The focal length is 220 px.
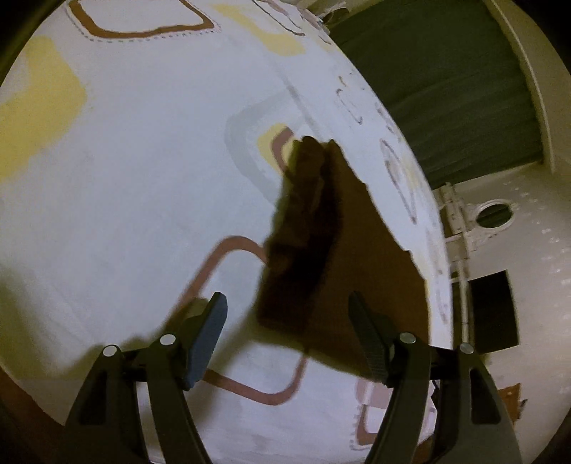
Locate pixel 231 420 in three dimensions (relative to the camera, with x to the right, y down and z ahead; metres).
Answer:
(-0.035, 0.115, 0.097)

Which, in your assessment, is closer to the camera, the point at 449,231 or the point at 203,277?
the point at 203,277

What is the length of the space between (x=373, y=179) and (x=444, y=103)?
260.7cm

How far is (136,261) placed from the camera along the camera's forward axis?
0.095m

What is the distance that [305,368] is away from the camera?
0.151 m

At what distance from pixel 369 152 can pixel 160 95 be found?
16.67 inches

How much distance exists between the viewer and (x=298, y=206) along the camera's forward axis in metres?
0.180

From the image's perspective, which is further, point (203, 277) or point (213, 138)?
point (213, 138)

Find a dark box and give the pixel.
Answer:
[495,311]

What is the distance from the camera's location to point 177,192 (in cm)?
12.3

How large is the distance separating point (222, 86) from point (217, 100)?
28 mm

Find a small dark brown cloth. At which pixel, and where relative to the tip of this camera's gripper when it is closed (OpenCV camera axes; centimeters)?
(303,243), offset (1.3, -3.0, 3.2)

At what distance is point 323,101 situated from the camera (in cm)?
34.7

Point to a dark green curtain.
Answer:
[449,85]

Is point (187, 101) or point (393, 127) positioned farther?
point (393, 127)

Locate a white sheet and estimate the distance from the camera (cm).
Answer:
[135, 185], 10.3 cm

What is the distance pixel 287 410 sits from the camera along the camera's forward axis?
126 millimetres

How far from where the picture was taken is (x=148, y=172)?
0.363ft

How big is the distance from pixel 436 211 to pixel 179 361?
168.6 centimetres

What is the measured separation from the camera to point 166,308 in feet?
0.328

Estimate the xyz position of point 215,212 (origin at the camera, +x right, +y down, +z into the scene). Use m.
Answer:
(-0.048, -0.016, 0.139)
